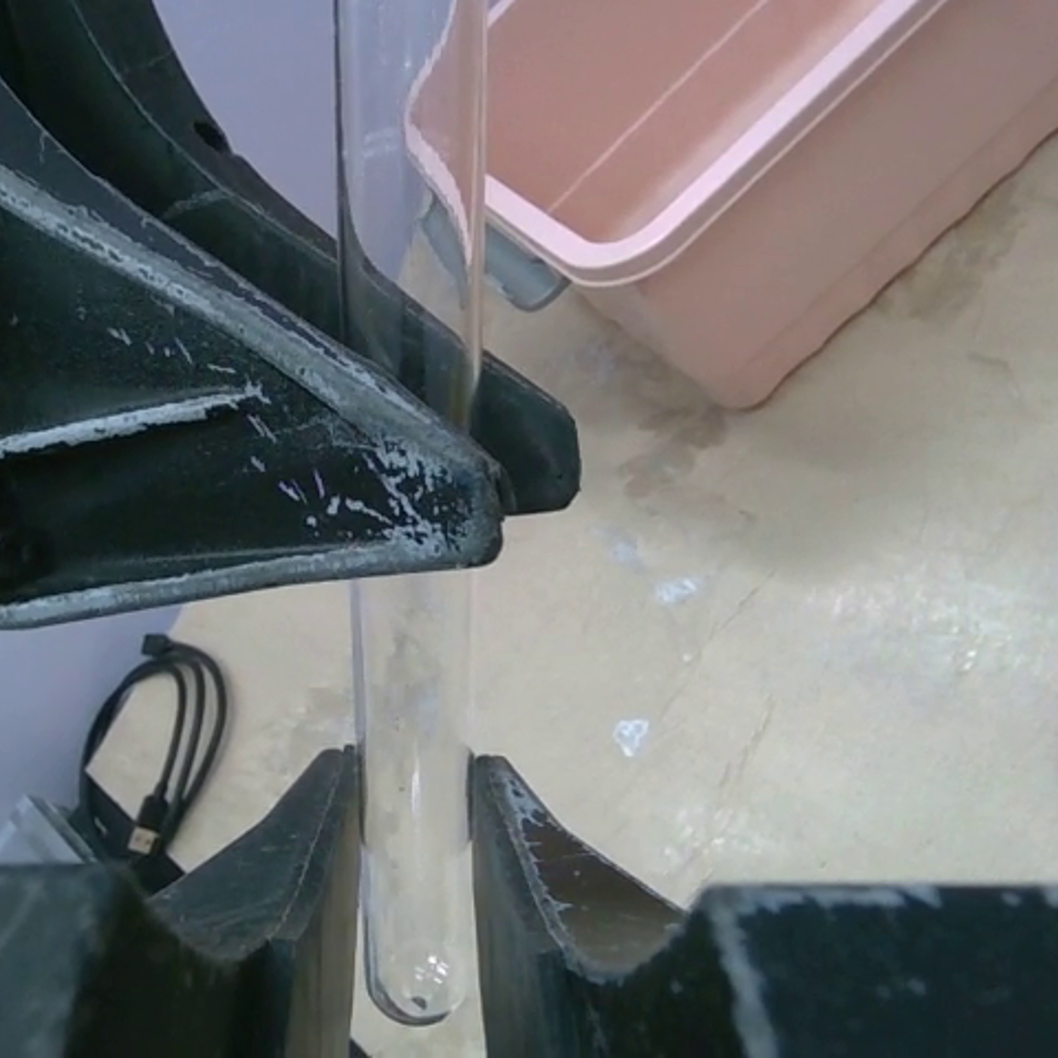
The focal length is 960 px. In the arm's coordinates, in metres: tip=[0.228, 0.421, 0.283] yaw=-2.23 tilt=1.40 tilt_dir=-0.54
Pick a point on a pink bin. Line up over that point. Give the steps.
Pink bin: pixel (743, 144)
Where the gripper would land: (418, 776)
Error right in the picture ≈ 0.066 m
Error up in the picture ≈ 0.254 m
Picture right, in the arm's axes = (cos(yaw), sin(yaw)) = (cos(-2.23), sin(-2.23)) = (-0.612, -0.790)
Picture up, in the arm's axes = (-sin(yaw), cos(yaw)) = (0.790, -0.612)
Move = error right × picture right + error up × picture up = 0.066 × (-0.612, -0.790) + 0.254 × (0.790, -0.612) = (0.160, -0.208) m
Target = tip + move = (0.228, 0.421) + (0.160, -0.208) = (0.388, 0.213) m
Length of the move = √(0.160² + (-0.208)²) = 0.262 m
Already lined up (within 0.02 m)? 0.262 ≥ 0.02, so no
